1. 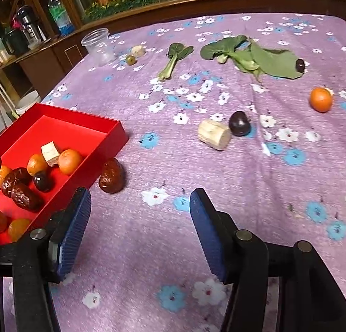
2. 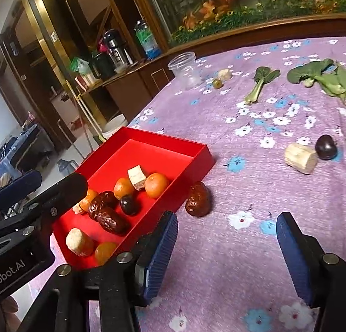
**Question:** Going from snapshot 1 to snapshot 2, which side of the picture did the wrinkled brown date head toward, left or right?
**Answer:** right

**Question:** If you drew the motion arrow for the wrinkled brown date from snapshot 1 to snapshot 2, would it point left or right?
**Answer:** right

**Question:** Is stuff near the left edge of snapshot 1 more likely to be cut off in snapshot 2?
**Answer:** no

